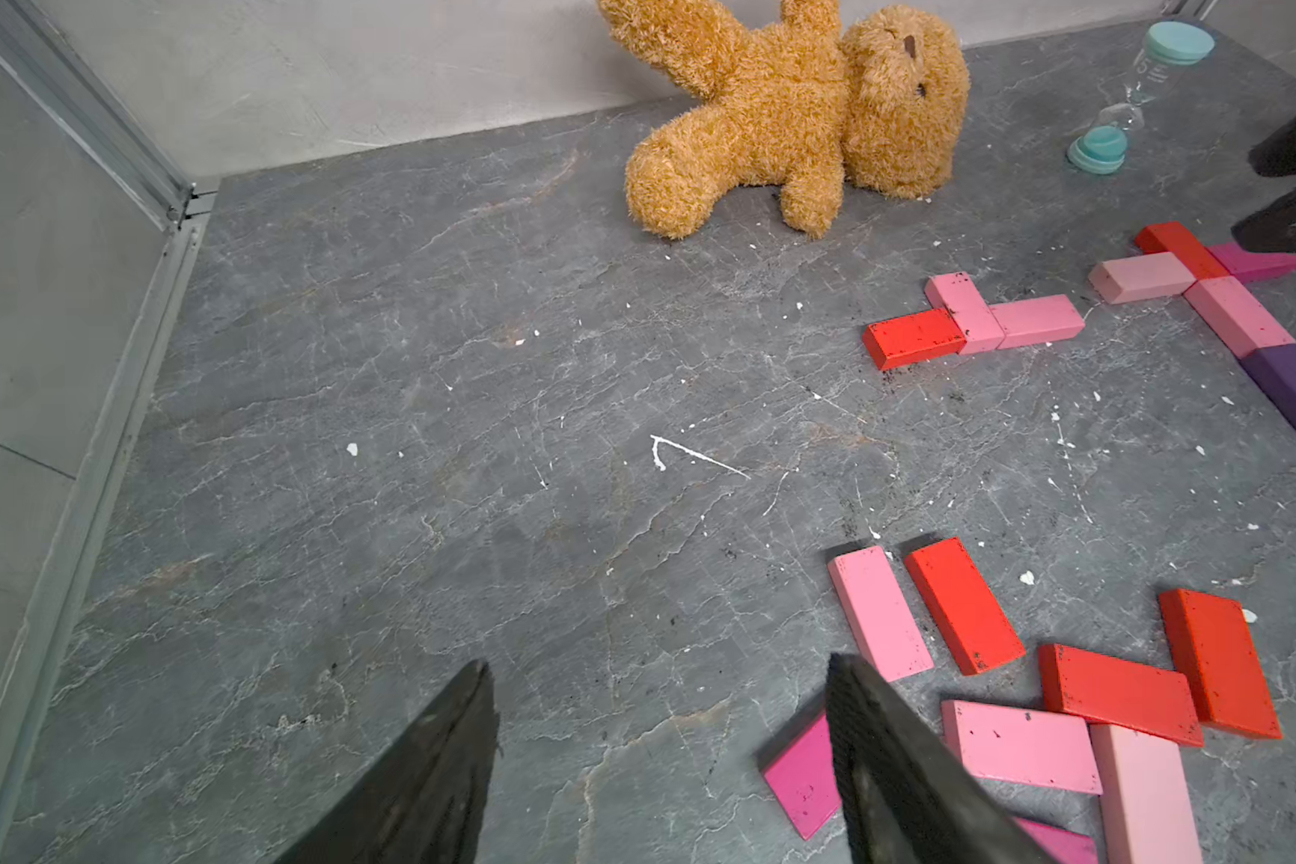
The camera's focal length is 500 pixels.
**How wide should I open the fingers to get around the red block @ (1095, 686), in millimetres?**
~29 mm

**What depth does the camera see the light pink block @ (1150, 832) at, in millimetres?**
~211 mm

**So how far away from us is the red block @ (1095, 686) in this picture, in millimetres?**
~236 mm

